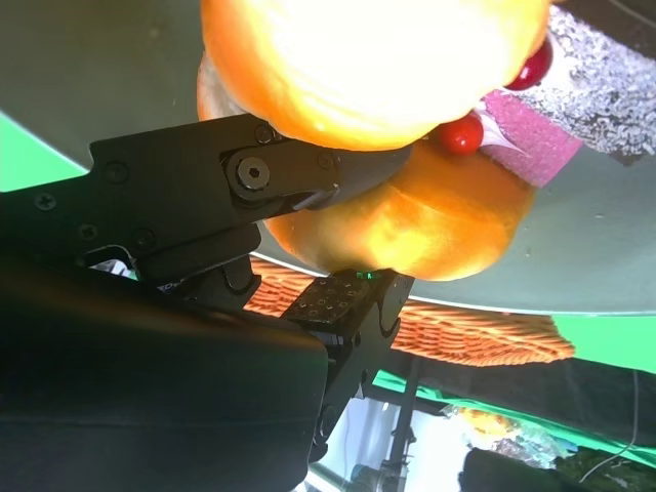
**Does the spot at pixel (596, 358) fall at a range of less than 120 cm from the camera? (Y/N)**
Y

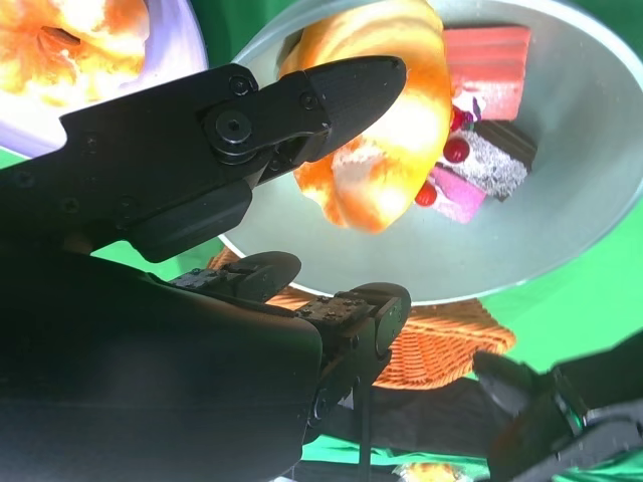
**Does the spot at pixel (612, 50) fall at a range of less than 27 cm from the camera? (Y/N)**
Y

